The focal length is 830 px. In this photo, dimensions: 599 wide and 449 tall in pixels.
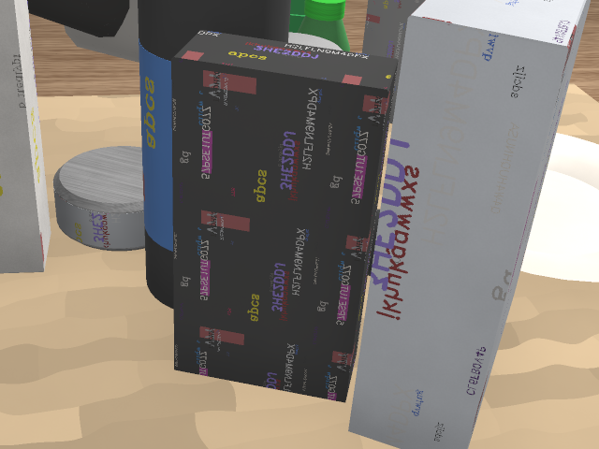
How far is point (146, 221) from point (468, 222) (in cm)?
20.9

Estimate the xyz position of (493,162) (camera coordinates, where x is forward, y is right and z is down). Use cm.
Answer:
(30.9, 7.3, -2.3)

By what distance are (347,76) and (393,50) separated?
14.18 inches

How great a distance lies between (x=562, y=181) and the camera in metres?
0.641

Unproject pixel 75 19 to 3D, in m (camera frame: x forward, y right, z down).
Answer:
(0.592, -0.159, -0.146)

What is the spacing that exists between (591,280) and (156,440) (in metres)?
0.279

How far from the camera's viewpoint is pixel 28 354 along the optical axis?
437mm

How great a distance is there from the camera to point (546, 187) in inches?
24.79

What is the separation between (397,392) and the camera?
1.249 ft

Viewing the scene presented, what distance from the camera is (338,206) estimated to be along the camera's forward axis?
0.363 meters

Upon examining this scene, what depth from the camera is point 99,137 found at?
65.3 cm

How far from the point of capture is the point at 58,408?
1.332 ft

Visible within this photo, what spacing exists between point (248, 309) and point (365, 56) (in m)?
0.133

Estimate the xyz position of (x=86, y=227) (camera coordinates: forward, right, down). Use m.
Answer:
(0.512, -0.131, 0.002)

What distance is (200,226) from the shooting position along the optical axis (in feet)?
1.258

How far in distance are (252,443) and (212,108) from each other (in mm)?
161

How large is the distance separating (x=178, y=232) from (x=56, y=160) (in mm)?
265

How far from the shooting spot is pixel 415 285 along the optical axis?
0.349m
